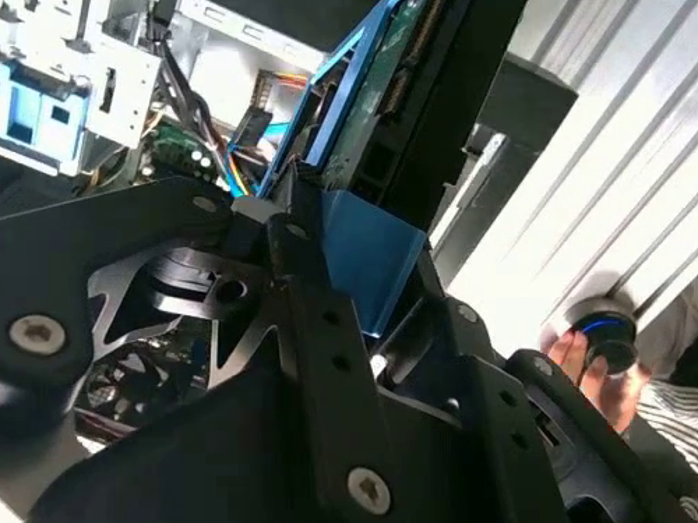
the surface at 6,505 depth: 5.8 cm
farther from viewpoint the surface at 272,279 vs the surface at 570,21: the surface at 570,21
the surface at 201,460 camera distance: 6.6 cm
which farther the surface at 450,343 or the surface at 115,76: the surface at 115,76
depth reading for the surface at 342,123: 16.4 cm
